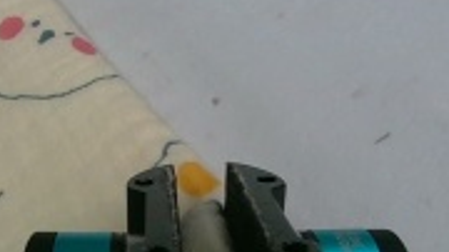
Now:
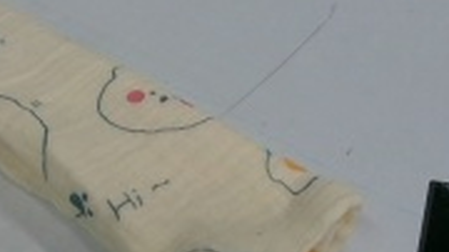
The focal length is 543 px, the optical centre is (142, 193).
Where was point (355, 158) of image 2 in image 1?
out of view
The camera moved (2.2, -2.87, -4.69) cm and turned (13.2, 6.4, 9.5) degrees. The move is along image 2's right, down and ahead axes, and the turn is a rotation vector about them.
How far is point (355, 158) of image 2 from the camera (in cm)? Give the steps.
Match in image 1: out of view, so can't triangulate
Depth by eye ≈ 22.1 cm
